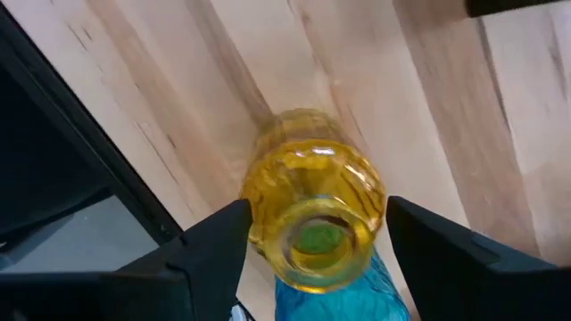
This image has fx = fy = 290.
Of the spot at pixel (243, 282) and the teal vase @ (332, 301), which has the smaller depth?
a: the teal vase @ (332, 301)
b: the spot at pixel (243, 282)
a
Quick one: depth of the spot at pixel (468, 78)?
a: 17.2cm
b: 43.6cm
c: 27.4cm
a
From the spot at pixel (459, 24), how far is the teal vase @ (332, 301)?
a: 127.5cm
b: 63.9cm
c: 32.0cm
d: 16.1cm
d
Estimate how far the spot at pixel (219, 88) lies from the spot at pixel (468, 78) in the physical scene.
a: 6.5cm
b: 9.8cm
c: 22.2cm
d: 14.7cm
d
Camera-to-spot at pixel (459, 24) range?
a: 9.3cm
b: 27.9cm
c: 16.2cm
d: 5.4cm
c
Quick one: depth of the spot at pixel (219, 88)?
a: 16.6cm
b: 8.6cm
a
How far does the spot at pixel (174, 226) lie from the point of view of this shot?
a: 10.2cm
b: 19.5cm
b
